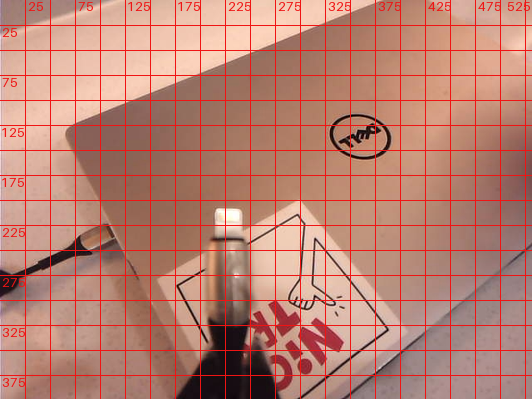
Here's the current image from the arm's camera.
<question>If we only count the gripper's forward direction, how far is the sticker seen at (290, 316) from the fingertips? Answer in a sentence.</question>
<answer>Along the tool axis, the sticker seen at (290, 316) sits beyond the tool tip by 7.0 centimeters.</answer>
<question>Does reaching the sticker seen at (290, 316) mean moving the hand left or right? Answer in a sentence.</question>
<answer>To center on the sticker seen at (290, 316), the arm must translate right.</answer>
